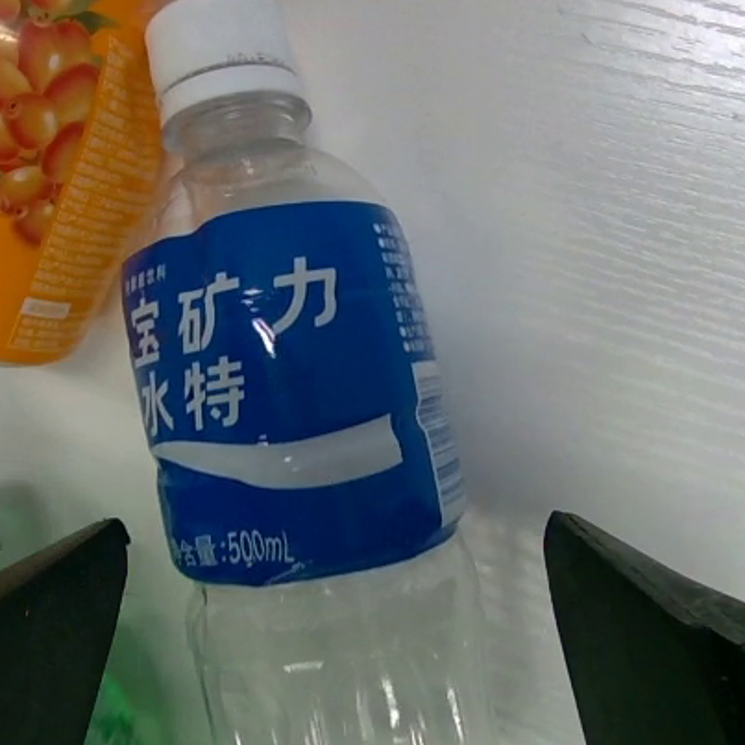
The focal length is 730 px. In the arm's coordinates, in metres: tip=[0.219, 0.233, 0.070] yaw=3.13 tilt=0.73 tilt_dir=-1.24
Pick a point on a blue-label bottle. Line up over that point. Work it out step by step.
Blue-label bottle: pixel (283, 415)
Where the gripper would land: (334, 532)
Error right in the image ≈ -0.003 m
Error up in the image ≈ 0.027 m
Image right, in the arm's axes = (cos(yaw), sin(yaw)) = (cos(3.13), sin(3.13)) = (-1.000, 0.012)
Image up, in the arm's axes = (-sin(yaw), cos(yaw)) = (-0.012, -1.000)
Move = error right · image right + error up · image up = -0.003 · (-1.000, 0.012) + 0.027 · (-0.012, -1.000) = (0.003, -0.027) m
New position = tip + move = (0.219, 0.233) + (0.003, -0.027) = (0.222, 0.206) m
Length of the move = √(0.003² + (-0.027)²) = 0.027 m
Lined up before the move (within 0.02 m)? 0.027 ≥ 0.02, so no
